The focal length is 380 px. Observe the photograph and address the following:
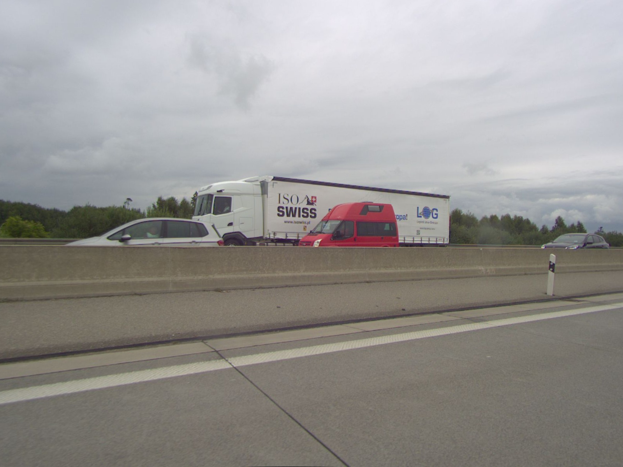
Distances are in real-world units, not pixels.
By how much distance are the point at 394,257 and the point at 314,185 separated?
10588mm

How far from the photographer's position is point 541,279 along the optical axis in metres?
12.5

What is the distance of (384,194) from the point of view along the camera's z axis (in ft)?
76.8

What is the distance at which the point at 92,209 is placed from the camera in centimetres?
4149

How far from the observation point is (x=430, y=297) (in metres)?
9.00

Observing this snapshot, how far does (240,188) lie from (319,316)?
12.7 m

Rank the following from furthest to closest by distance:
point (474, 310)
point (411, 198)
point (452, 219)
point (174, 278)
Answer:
point (452, 219)
point (411, 198)
point (474, 310)
point (174, 278)

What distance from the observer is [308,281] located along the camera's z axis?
9.13 m

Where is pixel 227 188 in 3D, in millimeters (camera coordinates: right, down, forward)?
(-4399, -2256, 19851)

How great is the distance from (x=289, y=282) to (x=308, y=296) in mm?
1006

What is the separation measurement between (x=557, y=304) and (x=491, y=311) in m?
2.37

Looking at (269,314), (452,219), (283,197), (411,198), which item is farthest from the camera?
(452,219)

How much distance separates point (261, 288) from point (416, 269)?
4.99 metres

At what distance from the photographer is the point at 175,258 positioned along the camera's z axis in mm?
7500

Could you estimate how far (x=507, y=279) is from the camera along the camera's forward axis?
12087 millimetres

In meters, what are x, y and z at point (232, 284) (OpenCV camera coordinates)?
(-1.68, 1.03, 8.05)

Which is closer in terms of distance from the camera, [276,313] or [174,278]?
[276,313]

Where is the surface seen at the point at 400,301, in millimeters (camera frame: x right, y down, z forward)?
(1920, 1428, 8428)

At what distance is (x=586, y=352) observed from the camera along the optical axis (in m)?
5.38

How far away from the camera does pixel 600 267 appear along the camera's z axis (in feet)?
54.8

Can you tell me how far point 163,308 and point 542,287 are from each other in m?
10.2

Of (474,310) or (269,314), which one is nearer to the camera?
(269,314)

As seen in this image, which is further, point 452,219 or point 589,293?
point 452,219
